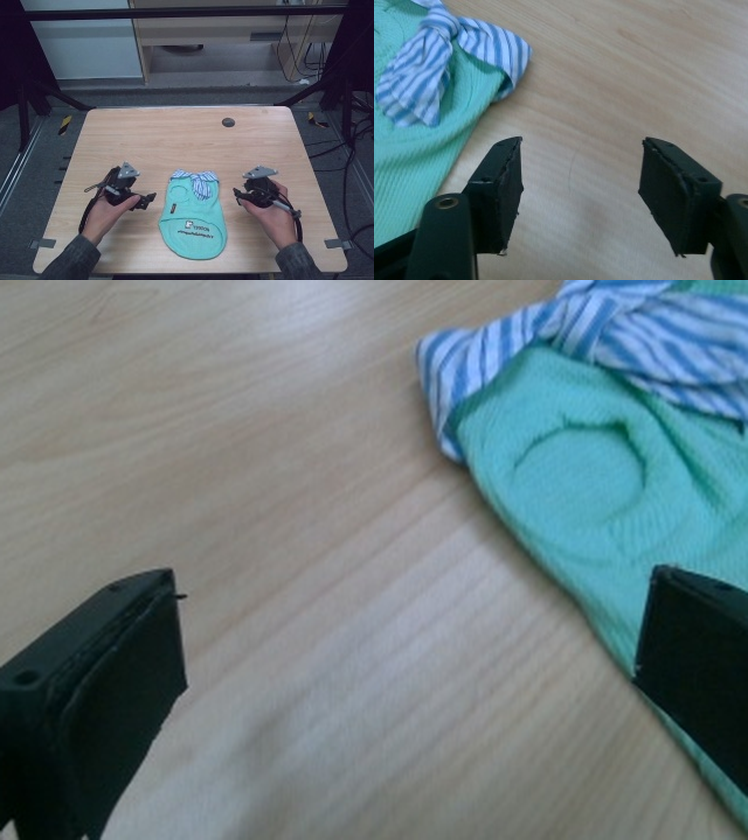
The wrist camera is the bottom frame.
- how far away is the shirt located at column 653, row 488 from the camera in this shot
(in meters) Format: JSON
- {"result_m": 0.175}
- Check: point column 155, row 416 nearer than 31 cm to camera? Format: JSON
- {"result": true}
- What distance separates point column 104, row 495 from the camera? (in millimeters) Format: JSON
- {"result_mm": 173}
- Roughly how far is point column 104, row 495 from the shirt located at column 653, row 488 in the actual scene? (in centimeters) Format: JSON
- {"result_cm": 18.9}
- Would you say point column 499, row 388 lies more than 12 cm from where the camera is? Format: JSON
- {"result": true}
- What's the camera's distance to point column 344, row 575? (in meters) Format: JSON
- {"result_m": 0.162}
